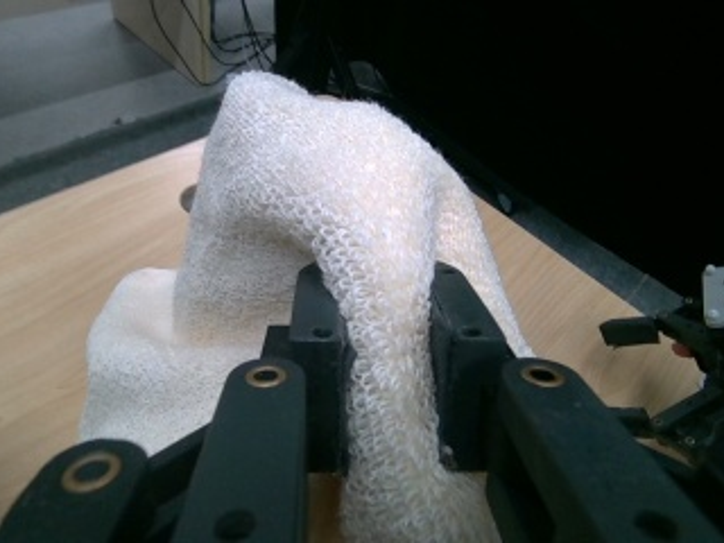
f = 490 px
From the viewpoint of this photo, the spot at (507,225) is 54.2cm away.
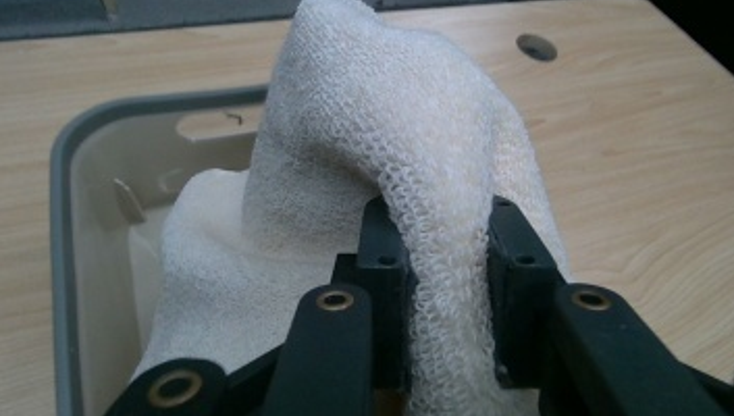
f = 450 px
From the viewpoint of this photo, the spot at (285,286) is 14.2cm away.
